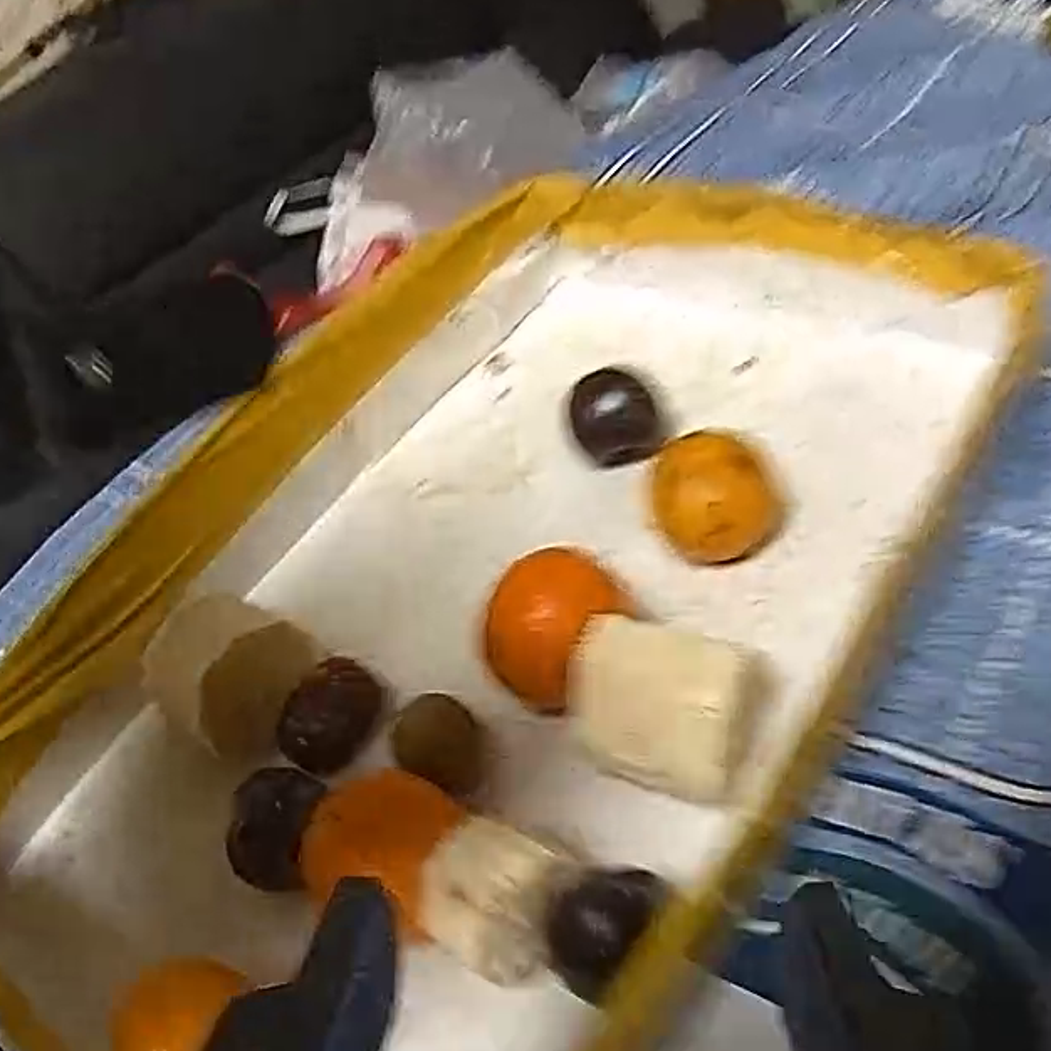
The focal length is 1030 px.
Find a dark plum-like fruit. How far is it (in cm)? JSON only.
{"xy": [271, 826], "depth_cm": 21.2}
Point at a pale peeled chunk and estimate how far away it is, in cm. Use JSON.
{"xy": [497, 899], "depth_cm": 17.8}
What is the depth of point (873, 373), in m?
0.286
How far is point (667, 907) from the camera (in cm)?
17.6
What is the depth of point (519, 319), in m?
0.349
